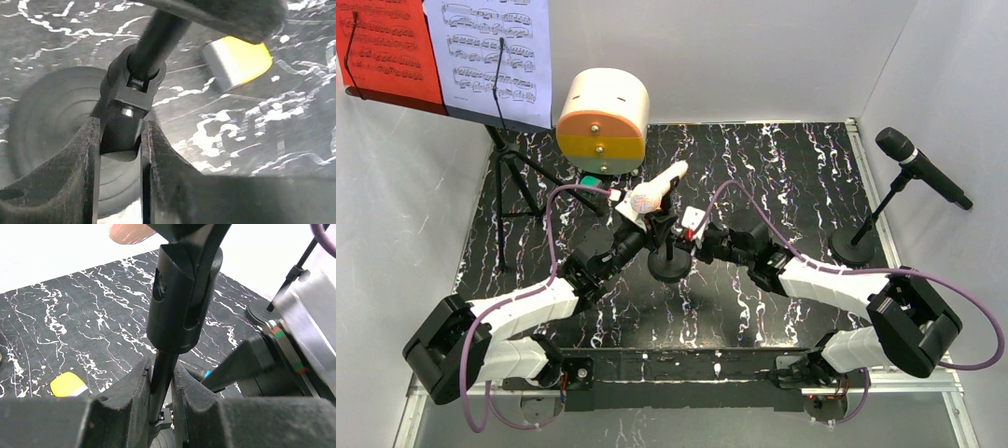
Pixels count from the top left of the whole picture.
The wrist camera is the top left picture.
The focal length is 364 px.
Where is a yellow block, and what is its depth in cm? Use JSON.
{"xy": [238, 58], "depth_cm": 31.3}
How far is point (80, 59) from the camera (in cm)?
29.3
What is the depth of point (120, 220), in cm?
26.0
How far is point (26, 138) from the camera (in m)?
0.260
